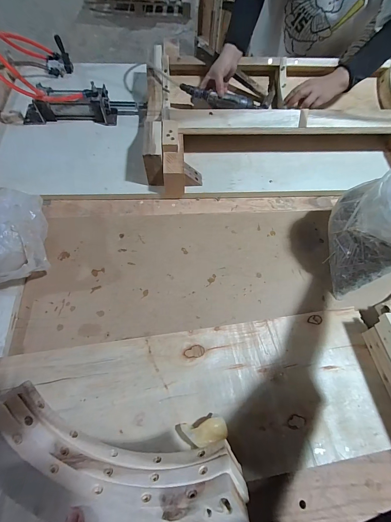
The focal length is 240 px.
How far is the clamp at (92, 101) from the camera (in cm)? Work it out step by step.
Edge pixels: (27, 105), (146, 106)
Actual size ~ 33.6 cm
Size in pixels = sqrt((146 - 27)**2 + (106 - 105)**2) = 119 px
Depth = focal length * actual size / size in pixels = 240 * 33.6 / 119 = 67.8 cm
